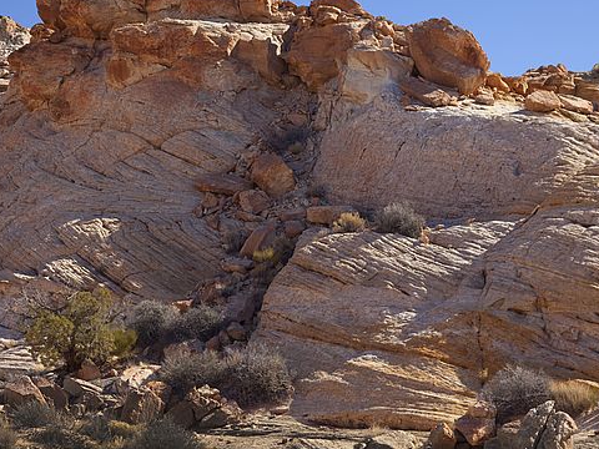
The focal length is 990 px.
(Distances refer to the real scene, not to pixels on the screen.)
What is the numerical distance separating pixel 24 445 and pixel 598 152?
41.3 feet

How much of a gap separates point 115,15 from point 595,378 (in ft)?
61.2

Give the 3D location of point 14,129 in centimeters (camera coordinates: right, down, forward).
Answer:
(-809, -271, 2803)

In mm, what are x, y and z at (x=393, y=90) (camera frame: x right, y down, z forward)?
(2318, -3304, 24440)

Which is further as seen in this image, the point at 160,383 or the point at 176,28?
the point at 176,28

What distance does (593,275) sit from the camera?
1716cm

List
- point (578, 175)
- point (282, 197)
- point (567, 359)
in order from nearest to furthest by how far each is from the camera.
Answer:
point (567, 359), point (578, 175), point (282, 197)

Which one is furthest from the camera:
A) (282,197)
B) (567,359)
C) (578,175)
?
(282,197)

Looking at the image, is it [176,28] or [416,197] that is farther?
[176,28]

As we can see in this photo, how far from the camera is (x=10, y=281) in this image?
73.6 feet

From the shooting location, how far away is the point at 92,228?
75.9 feet

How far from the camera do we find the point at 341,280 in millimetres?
18842

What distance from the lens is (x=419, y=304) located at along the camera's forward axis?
18.0 meters

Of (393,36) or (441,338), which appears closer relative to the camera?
(441,338)

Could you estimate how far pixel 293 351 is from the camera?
1789 centimetres

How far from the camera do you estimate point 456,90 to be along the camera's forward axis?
2457cm

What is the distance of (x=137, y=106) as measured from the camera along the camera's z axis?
2657 cm

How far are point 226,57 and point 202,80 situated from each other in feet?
3.32

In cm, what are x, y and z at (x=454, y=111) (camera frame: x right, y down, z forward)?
(361, -263, 2313)

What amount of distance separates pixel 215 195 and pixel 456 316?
28.3ft

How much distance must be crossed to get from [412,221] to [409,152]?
3090 mm

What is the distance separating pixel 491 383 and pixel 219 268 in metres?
7.99

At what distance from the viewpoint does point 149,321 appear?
1989cm
